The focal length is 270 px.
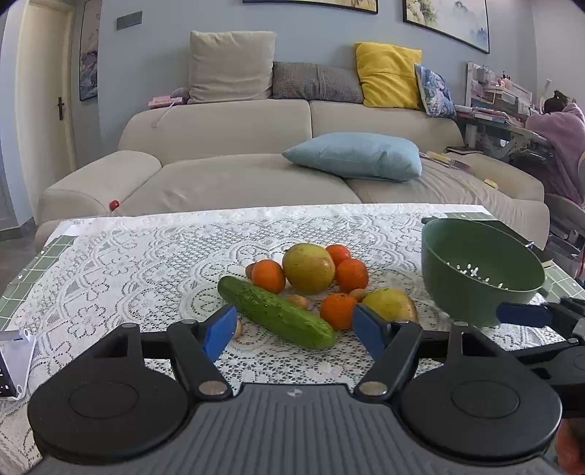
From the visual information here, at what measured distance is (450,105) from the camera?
1300mm

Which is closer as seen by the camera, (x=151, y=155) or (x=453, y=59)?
(x=151, y=155)

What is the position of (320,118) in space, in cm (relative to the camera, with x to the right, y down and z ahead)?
(13.5, -62.9, 126.2)

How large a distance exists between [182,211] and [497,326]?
0.685 meters

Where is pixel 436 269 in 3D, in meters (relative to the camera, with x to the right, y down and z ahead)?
(0.166, 0.030, 0.287)

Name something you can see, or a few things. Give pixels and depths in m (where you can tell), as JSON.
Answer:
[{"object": "small brown fruit", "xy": [238, 329]}, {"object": "cucumber", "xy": [274, 316], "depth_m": 0.274}]

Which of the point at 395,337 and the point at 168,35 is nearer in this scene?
the point at 395,337

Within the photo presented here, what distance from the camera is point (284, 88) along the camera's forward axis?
1230mm

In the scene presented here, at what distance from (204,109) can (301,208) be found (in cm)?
92.4

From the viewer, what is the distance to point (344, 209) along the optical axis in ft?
2.023

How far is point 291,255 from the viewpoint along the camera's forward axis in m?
0.334

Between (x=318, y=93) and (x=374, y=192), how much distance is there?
0.790 meters

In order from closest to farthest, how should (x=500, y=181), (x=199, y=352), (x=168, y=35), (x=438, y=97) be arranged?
(x=199, y=352) → (x=500, y=181) → (x=168, y=35) → (x=438, y=97)

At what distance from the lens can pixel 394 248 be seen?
1.516 ft

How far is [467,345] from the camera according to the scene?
0.079 meters

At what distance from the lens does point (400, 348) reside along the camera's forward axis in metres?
0.079

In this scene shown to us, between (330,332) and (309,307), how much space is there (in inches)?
2.80

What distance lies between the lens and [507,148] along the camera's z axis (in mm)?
1201
